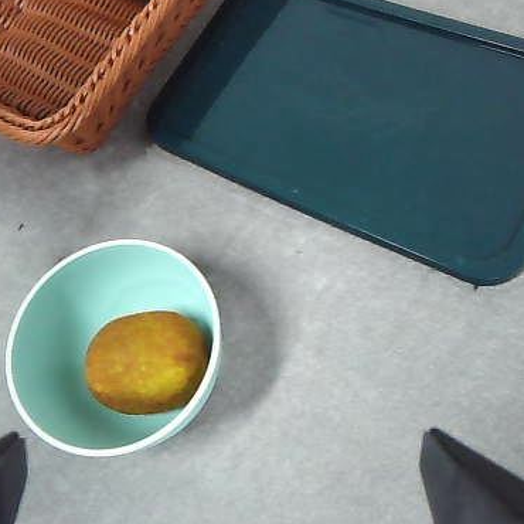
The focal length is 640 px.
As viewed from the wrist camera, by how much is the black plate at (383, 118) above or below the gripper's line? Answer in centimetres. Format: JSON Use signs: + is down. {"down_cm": -3.1}
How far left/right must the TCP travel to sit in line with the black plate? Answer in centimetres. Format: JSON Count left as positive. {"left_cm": -10.2}
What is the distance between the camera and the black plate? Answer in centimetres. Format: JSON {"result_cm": 41.2}
